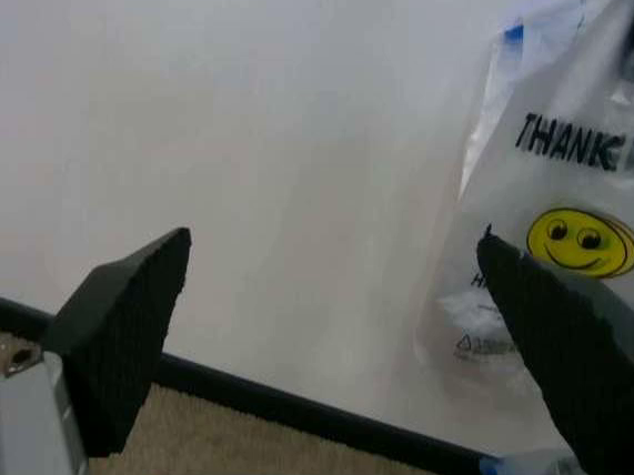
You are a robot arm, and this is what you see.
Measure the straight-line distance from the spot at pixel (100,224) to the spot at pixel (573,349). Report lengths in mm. roughly 549 millimetres
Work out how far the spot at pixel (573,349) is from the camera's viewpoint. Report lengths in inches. roughly 3.4 inches
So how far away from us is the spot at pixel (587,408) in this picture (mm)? roughly 82 millimetres
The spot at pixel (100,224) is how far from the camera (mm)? roughly 495 millimetres
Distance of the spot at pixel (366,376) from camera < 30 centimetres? no
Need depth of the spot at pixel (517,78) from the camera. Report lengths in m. roughly 0.380 metres
